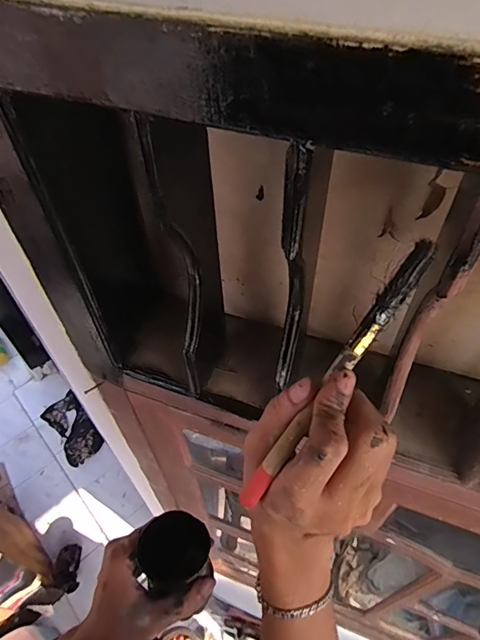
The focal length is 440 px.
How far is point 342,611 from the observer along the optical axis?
1225 millimetres

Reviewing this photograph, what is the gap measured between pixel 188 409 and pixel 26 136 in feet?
1.110

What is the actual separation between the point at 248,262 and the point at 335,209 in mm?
124

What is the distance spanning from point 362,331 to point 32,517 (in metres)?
2.649

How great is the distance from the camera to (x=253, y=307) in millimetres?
574

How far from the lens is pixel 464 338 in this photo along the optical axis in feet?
1.534

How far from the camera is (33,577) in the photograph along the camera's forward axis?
1.791m

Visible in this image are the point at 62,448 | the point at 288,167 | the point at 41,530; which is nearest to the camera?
the point at 288,167

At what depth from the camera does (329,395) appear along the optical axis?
0.749 feet

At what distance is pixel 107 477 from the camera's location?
2.486 m

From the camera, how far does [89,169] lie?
0.428 metres

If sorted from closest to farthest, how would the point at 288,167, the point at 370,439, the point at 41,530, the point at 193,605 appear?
the point at 370,439 < the point at 288,167 < the point at 193,605 < the point at 41,530

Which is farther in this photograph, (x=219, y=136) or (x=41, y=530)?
(x=41, y=530)

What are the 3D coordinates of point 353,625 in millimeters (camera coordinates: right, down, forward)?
(316, 852, 1218)

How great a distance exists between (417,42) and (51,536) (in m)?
2.634

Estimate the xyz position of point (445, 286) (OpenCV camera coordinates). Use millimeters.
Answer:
(128, -21, 272)

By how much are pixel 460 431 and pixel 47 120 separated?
490 millimetres

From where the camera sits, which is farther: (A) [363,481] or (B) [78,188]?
(B) [78,188]

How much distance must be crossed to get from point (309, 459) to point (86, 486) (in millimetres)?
2580

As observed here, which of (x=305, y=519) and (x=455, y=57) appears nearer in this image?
(x=455, y=57)

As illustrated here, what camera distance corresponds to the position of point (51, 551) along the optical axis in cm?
221.6

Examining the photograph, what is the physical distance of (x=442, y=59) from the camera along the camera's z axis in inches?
7.11

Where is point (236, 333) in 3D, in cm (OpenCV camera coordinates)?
(-0.5, 1.8, 60.1)
